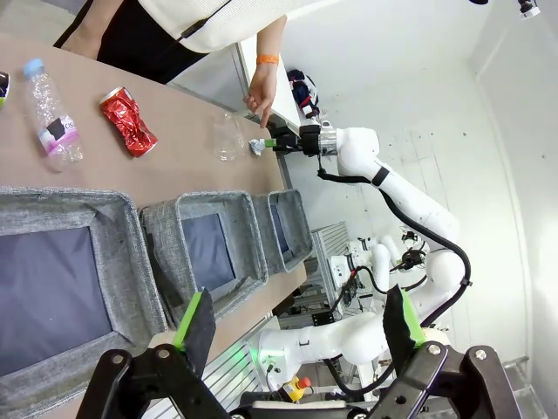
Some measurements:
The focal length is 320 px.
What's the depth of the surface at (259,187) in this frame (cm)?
98.8cm
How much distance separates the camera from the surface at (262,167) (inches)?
41.7in
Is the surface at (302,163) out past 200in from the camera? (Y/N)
N
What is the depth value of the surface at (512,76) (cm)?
211.6cm
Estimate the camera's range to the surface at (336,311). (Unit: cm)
203.5cm
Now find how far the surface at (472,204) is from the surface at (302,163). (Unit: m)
2.141m
